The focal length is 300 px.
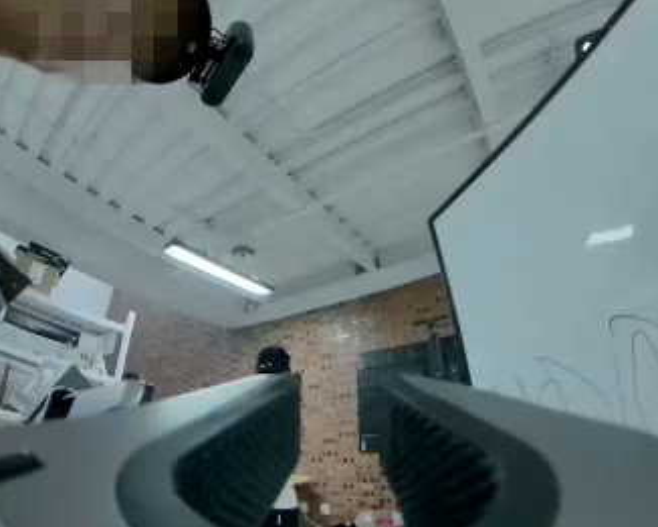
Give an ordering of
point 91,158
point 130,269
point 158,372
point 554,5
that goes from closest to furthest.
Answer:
point 554,5 → point 91,158 → point 130,269 → point 158,372

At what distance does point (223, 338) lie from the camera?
4.158 m

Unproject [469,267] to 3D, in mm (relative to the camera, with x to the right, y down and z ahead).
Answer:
(320, 15, 665)

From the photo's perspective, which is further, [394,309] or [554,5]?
[394,309]

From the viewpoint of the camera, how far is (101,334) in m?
2.413

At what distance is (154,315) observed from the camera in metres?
5.456

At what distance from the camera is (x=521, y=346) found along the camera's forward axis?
507 millimetres

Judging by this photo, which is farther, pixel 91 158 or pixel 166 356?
pixel 166 356

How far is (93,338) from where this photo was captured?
2422 millimetres

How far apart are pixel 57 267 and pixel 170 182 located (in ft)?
3.677

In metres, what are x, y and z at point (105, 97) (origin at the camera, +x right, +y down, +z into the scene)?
(-1.455, -1.017, 1.537)

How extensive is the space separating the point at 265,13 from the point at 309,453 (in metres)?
3.464

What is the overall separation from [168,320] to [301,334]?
3.012 metres

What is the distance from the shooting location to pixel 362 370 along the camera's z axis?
2180mm

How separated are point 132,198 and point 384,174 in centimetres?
216.8

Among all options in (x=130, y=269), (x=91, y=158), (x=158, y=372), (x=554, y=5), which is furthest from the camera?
(x=158, y=372)

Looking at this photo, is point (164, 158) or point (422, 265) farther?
point (422, 265)

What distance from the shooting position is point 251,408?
0.087 meters

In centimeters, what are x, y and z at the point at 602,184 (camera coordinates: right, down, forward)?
(43.8, -11.2, 37.8)

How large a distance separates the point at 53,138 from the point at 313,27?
211.4 cm

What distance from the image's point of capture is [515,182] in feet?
1.818

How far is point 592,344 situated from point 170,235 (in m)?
3.250

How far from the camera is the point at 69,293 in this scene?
146.66 inches
